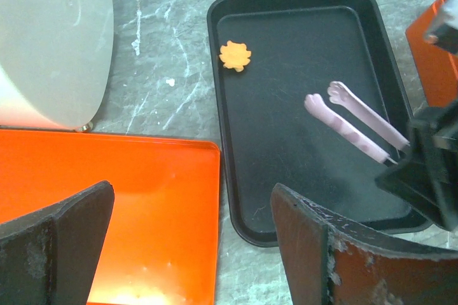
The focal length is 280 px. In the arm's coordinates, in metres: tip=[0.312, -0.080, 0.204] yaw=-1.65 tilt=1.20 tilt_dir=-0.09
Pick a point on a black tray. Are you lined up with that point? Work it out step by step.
Black tray: at (315, 56)
Where the gripper would land if lowered vertically: (194, 217)
Offset right in the image ~ 0.167 m
Offset up in the image ~ 0.223 m
Image right, in the arm's axes = (cos(yaw), sin(yaw)) = (cos(-1.65), sin(-1.65)) = (-0.079, -0.997)
Image up, in the arm's axes = (-sin(yaw), cos(yaw)) = (0.997, -0.079)
Move = offset right * image right + offset up * image up = 0.167 * (-0.079, -0.997) + 0.223 * (0.997, -0.079) = (0.209, -0.184) m
New position = tip + move = (0.312, -0.080) + (0.209, -0.184) = (0.521, -0.264) m
Length of the move = sqrt(0.209**2 + (-0.184)**2) = 0.278 m
Lined up (within 0.02 m)? 0.278 >= 0.02, so no
